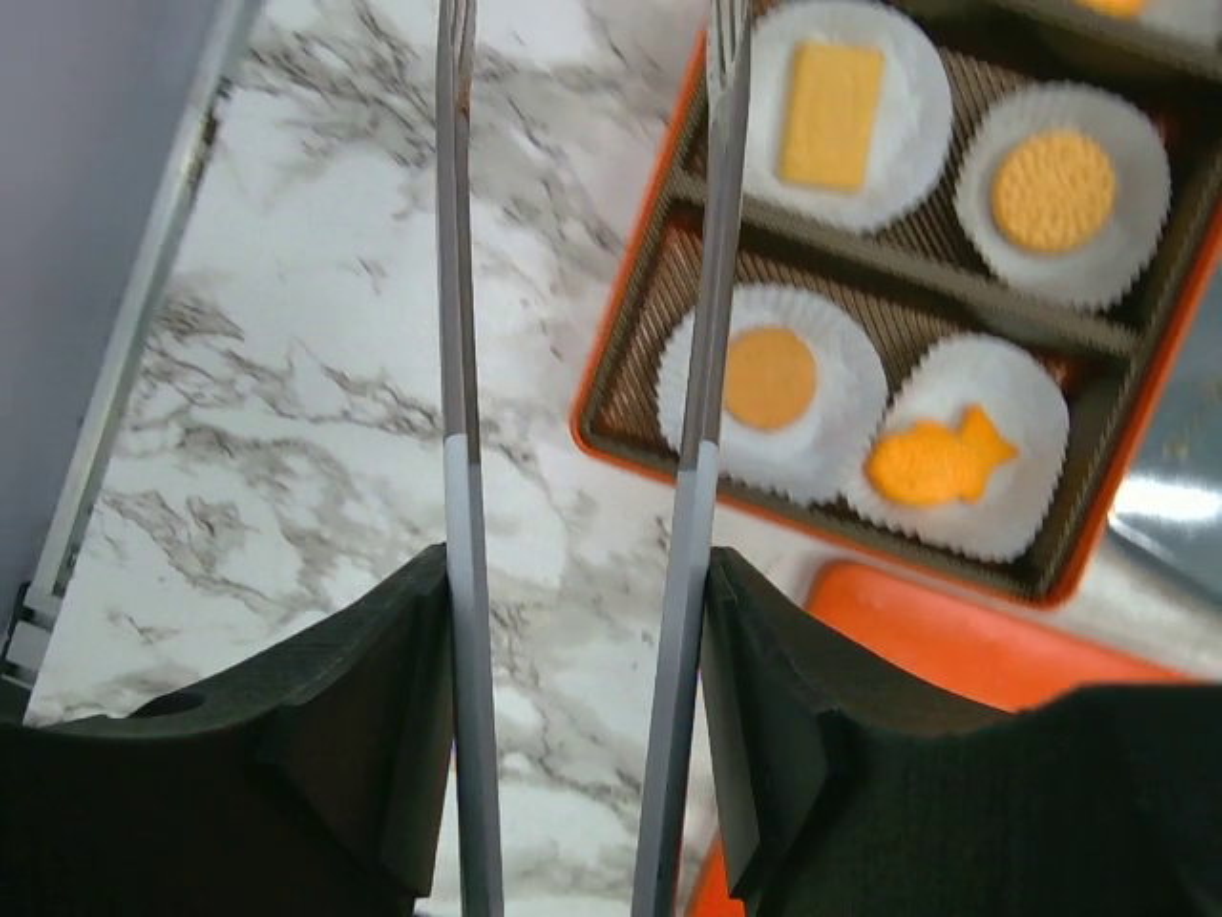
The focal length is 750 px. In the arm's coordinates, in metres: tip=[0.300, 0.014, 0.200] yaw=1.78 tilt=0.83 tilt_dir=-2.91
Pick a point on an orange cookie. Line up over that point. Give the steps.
Orange cookie: pixel (770, 362)
Where the gripper would land: (610, 489)
Gap right in the picture ≈ 0.068 m
Gap up in the picture ≈ 0.055 m
Picture right, in the arm's axes = (cos(yaw), sin(yaw)) = (cos(1.78), sin(1.78)) = (-0.208, 0.978)
Picture up, in the arm's axes = (-sin(yaw), cos(yaw)) = (-0.978, -0.208)
Move = gap right · picture right + gap up · picture up = 0.068 · (-0.208, 0.978) + 0.055 · (-0.978, -0.208) = (-0.068, 0.055) m
New position = tip + move = (0.300, 0.014) + (-0.068, 0.055) = (0.232, 0.069) m
Distance to move = √((-0.068)² + 0.055²) = 0.087 m
Already lined up (within 0.02 m)? 0.087 ≥ 0.02, so no
